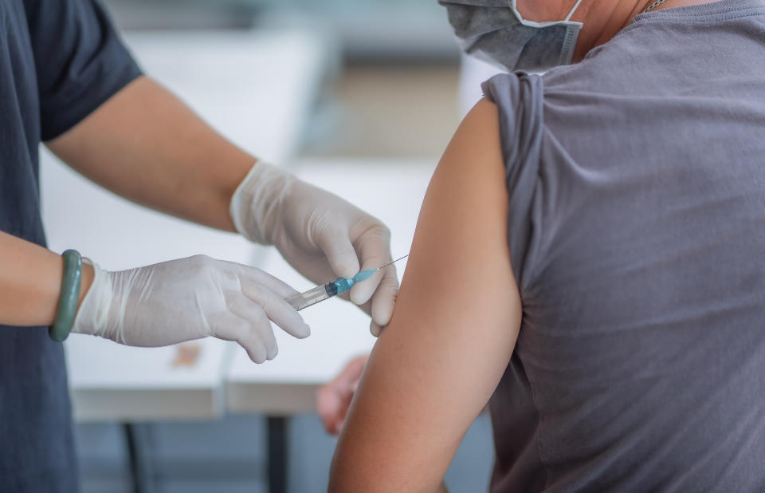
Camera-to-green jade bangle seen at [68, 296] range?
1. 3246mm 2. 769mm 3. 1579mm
2
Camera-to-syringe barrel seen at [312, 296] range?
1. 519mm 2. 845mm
2
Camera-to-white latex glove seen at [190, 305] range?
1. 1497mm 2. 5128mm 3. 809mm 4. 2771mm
3
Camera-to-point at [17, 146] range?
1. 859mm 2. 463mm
1
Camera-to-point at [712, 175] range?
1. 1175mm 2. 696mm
2
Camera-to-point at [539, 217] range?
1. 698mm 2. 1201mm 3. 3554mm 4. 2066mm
1
